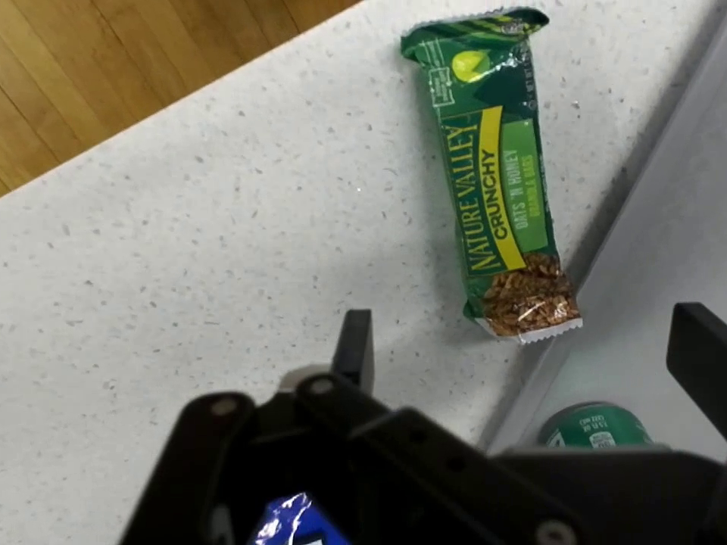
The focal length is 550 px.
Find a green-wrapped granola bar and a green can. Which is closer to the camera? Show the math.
Green-wrapped granola bar: pixel (471, 51), depth ≈ 20.4 cm
Green can: pixel (596, 425), depth ≈ 27.3 cm
Depths: 20.4 < 27.3
Closer to the camera: green-wrapped granola bar
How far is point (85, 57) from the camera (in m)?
1.00
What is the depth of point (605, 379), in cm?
28.9
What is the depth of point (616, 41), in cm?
22.4
